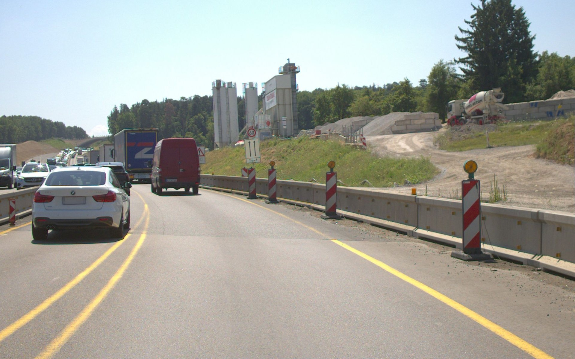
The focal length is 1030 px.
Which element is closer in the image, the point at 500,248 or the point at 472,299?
the point at 472,299

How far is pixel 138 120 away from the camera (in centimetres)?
7695

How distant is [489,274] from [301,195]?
2148 centimetres

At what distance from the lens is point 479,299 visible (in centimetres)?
1116

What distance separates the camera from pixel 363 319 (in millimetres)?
10081

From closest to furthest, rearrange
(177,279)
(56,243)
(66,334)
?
(66,334)
(177,279)
(56,243)

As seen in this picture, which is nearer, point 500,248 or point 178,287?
point 178,287

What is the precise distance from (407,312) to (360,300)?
98 cm

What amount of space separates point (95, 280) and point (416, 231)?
8329mm

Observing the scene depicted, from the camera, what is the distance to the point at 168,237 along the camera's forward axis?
2103 cm

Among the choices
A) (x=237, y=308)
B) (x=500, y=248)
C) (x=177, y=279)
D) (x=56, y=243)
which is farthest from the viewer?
(x=56, y=243)

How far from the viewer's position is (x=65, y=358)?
8.28 metres

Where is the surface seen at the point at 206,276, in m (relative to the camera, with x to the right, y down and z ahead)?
(-1.08, 1.36, 13.97)

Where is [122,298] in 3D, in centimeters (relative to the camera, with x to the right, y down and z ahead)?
(-187, 140, 1175)

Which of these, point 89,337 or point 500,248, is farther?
point 500,248

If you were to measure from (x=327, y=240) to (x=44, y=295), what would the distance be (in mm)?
8380

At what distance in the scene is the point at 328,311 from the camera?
10402 mm

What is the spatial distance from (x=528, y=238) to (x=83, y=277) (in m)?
6.30

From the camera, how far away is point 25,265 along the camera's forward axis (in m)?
15.8

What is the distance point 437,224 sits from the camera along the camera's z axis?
62.8ft

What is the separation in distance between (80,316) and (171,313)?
912 millimetres

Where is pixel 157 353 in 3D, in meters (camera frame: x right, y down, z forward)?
(-1.04, 1.43, 8.29)

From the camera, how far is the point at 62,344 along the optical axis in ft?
28.7
